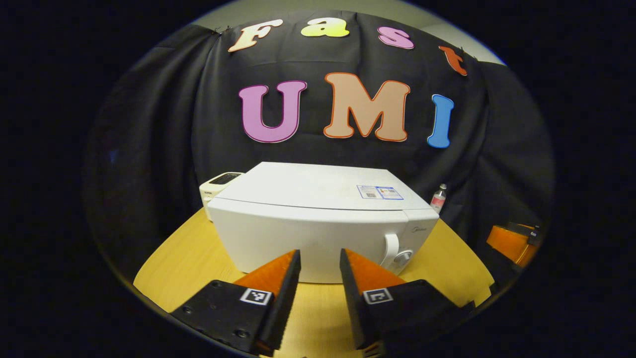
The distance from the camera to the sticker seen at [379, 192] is 28.9 cm.
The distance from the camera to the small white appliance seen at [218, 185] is 47.4 cm.
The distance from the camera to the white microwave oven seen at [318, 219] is 20.7 cm.
